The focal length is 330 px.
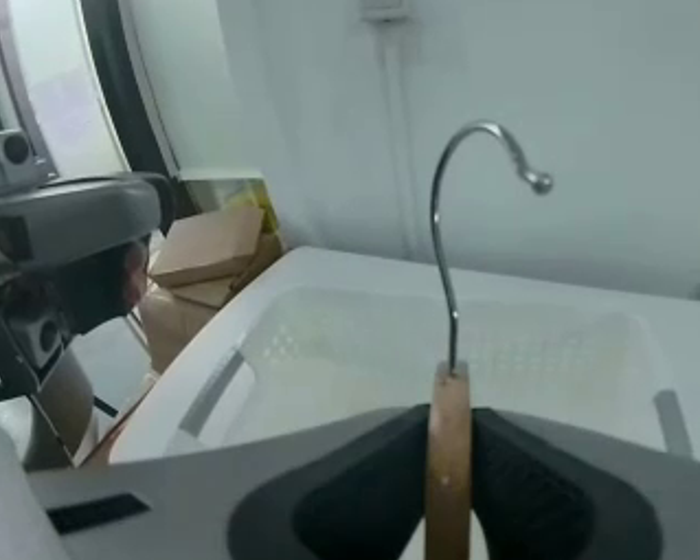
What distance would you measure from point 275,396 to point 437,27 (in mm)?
588

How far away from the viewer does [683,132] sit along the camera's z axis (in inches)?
13.39

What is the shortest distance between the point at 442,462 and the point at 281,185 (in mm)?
813

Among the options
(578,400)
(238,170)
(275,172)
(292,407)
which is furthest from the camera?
(238,170)

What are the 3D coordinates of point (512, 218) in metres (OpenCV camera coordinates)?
(0.332, -0.126, 0.619)

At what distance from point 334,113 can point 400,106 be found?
14.7cm

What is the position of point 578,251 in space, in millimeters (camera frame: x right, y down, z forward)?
(482, -54, 591)

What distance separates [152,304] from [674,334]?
1.22 metres

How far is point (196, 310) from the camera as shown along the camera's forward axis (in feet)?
2.78

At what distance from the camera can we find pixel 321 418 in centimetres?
41.3

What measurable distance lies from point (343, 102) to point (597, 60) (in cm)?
48.5

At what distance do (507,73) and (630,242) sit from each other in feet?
1.43

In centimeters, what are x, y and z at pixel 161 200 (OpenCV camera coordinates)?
(-8.9, -3.4, 15.2)

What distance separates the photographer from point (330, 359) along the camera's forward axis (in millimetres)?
403

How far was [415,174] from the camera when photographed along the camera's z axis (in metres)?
0.66

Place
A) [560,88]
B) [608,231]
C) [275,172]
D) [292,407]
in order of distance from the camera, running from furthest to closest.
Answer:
[275,172] > [608,231] > [560,88] > [292,407]

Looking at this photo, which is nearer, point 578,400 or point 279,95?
point 578,400

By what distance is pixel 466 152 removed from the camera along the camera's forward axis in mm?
577

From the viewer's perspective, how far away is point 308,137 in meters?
0.72

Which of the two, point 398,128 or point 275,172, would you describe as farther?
point 275,172

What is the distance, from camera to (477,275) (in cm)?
62.3

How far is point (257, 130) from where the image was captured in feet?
2.45

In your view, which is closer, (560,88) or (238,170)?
(560,88)
